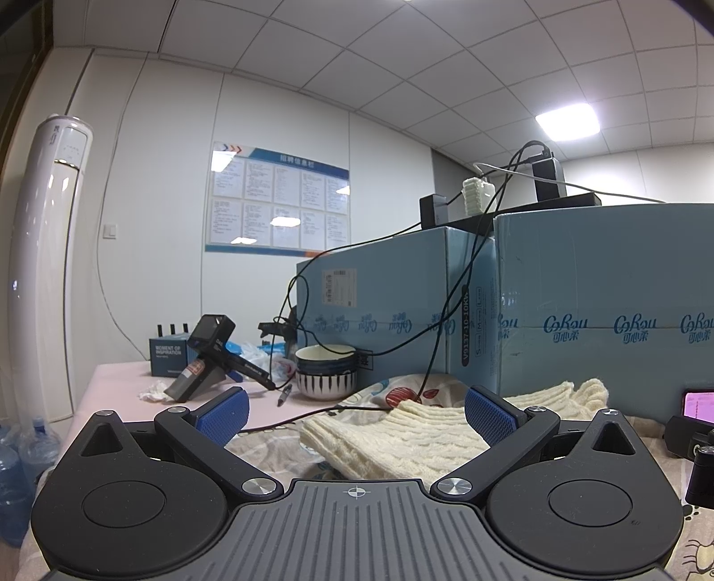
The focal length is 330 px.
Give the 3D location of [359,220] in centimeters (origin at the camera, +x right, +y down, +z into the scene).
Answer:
(-1.7, -73.7, 275.2)

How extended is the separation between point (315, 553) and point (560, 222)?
1.284 feet

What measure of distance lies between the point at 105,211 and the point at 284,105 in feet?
5.123

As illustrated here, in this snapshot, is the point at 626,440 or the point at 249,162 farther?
the point at 249,162

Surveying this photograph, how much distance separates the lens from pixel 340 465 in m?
0.240

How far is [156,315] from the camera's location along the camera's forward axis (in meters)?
1.757

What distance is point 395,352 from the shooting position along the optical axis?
0.526 meters

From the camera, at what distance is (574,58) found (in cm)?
149.6

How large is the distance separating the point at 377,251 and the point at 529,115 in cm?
296.4

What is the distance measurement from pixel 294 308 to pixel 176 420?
0.731 meters

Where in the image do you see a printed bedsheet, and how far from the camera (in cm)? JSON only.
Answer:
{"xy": [277, 442], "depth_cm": 32.4}

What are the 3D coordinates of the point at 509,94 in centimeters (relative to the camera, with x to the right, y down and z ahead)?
(124.3, -178.8, 216.8)

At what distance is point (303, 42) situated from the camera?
1.688m

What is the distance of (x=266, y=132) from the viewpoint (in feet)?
7.115

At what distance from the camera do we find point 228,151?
2005 millimetres

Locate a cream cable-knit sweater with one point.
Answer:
[401, 438]

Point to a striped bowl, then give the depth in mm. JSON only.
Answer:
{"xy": [325, 371], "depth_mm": 552}

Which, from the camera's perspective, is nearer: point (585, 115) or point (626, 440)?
point (626, 440)

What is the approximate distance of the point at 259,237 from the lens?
7.237 ft
